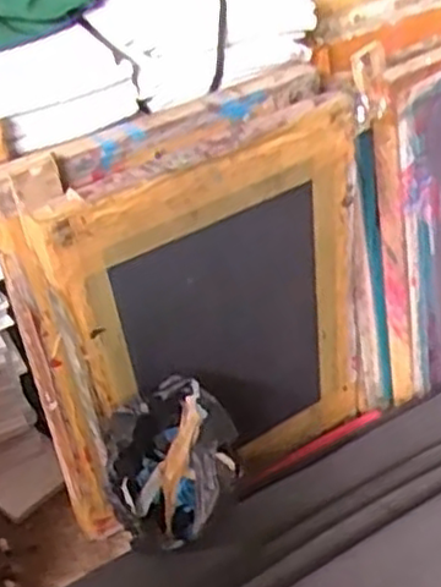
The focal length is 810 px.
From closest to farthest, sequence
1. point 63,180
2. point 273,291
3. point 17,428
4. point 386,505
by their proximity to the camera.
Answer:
1. point 63,180
2. point 386,505
3. point 273,291
4. point 17,428

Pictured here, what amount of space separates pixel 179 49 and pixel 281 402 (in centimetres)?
42.2

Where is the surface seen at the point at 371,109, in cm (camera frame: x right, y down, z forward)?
(15.2, -18.3, 84.5)

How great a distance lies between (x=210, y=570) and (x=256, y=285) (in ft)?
1.016

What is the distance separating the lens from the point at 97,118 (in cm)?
78.4

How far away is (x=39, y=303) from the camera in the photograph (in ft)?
2.542

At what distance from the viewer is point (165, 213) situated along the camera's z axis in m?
0.771

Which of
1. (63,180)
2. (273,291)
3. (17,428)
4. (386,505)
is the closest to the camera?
(63,180)

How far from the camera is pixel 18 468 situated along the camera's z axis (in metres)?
1.038

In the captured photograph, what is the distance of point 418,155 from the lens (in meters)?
0.927

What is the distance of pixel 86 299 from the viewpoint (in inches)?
30.20

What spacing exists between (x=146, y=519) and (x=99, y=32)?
0.460 meters

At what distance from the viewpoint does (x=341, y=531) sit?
0.789 metres

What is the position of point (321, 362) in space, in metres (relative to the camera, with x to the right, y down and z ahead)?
(0.126, 0.087, 1.010)

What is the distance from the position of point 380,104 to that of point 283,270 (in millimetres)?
196

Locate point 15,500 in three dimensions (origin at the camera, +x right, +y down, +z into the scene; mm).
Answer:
(-273, 275, 1052)

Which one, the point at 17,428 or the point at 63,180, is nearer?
the point at 63,180

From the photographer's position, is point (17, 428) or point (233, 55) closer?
point (233, 55)

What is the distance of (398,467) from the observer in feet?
2.888

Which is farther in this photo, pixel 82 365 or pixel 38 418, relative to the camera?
pixel 38 418

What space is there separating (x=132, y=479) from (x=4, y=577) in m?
0.282

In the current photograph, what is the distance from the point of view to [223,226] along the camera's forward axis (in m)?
0.821

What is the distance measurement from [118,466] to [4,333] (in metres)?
0.258
